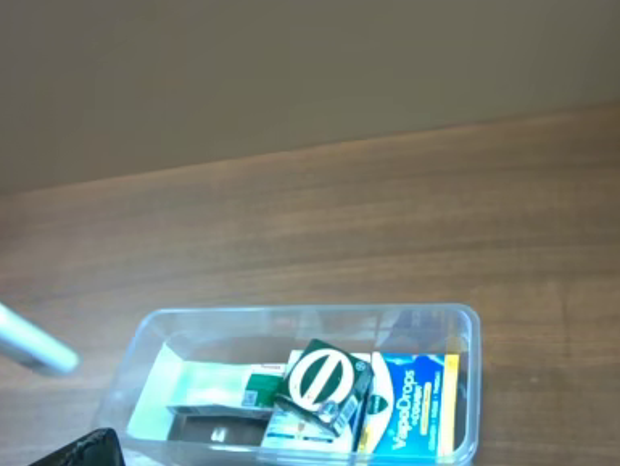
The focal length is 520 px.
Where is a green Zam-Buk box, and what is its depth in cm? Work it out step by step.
Position in the image: (322, 389)
Edge pixels: (289, 368), (362, 403)
Size in pixels = sqrt((362 - 289)**2 + (403 - 368)**2) = 81 px
True size ~ 7.0 cm
Depth = focal length * true size / size in pixels = 520 * 7.0 / 81 = 44.9 cm
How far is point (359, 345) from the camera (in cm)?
49.6
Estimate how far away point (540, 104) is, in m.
0.707
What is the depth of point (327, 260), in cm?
62.5
